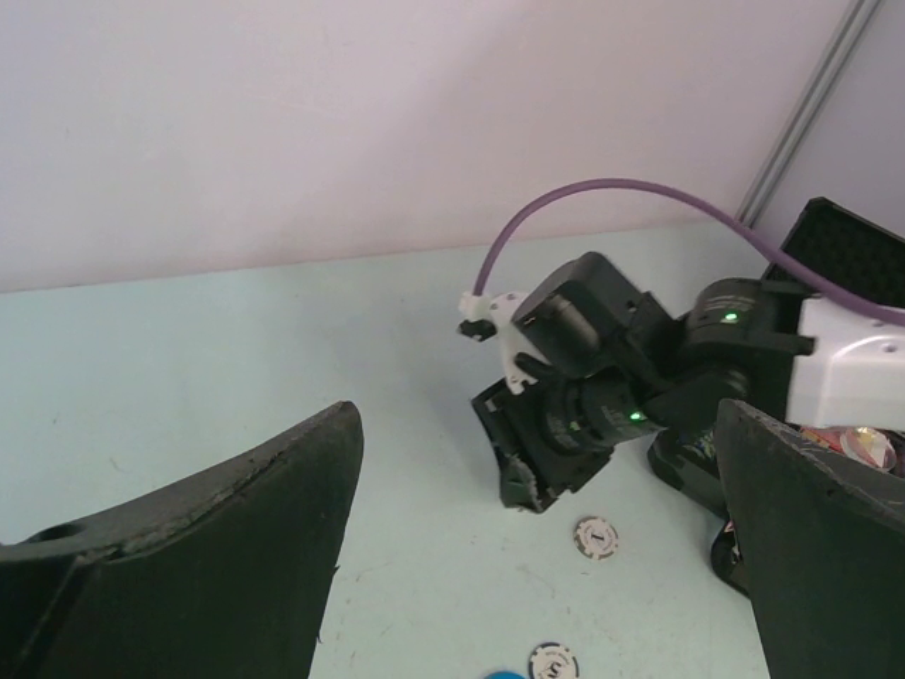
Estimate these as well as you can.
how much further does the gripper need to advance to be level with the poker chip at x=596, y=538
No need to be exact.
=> 14cm
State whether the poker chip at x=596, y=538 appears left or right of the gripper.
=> right
